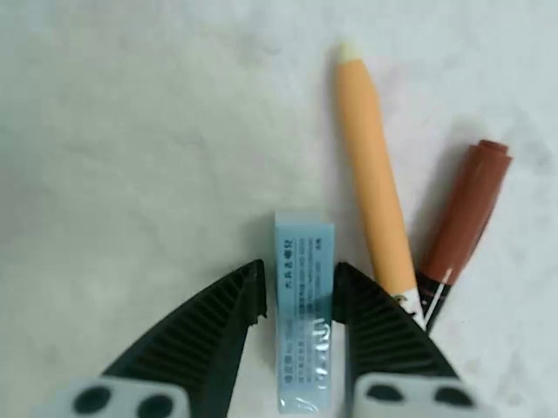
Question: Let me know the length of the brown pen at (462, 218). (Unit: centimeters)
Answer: Best guess, 6.3 centimeters.

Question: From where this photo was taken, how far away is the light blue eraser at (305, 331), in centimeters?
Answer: It's 12.2 centimeters away.

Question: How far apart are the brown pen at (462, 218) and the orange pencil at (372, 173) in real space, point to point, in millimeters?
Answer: 34 millimeters

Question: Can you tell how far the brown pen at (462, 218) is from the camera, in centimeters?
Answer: About 12.9 centimeters.

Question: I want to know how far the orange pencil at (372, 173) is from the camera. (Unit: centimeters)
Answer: Estimated at 12.4 centimeters.

